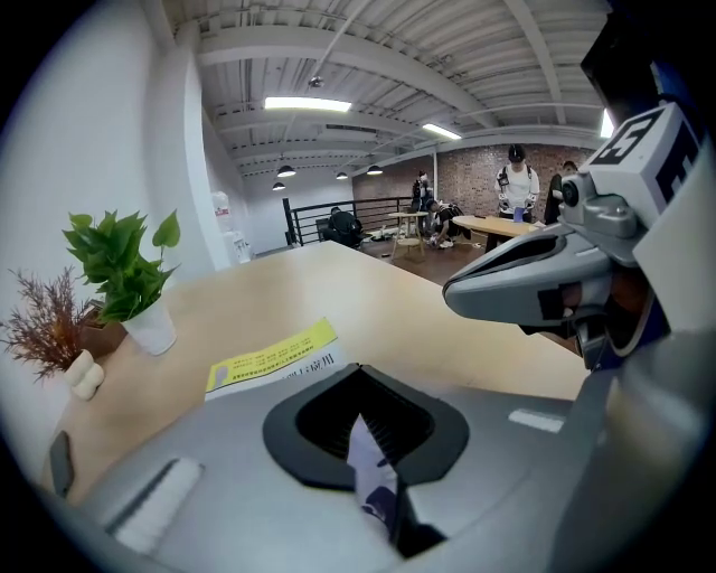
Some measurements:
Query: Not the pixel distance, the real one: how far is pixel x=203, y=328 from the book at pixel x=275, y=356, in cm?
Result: About 23.2 cm
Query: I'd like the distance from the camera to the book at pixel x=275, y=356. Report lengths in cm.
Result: About 20.0 cm
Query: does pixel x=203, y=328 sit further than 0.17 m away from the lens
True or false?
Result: True
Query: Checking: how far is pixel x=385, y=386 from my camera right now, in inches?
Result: About 3.0 in
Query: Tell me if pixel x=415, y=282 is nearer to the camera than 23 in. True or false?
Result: True
